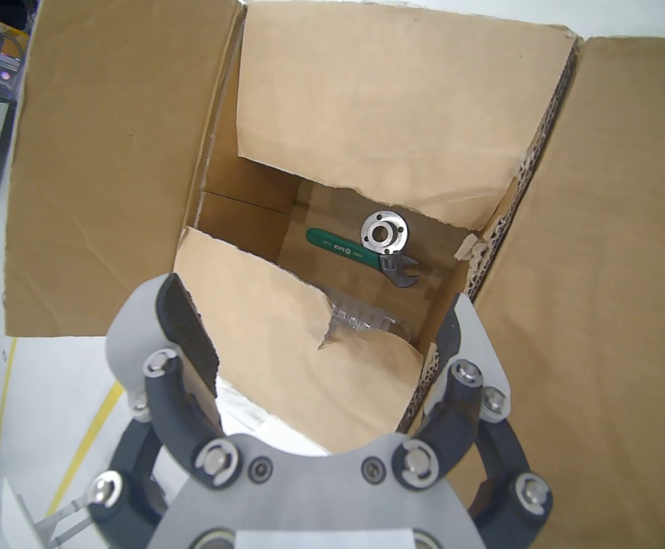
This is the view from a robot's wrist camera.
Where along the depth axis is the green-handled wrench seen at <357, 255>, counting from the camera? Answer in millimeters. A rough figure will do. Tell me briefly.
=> The green-handled wrench seen at <357, 255> sits about 337 mm away.
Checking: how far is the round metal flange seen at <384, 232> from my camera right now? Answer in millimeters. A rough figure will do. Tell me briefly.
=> Approximately 326 mm.
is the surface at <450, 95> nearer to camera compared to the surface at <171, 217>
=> yep
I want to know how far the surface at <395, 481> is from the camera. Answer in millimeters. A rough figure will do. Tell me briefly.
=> I'd estimate 54 mm.
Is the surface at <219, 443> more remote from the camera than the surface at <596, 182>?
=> nope
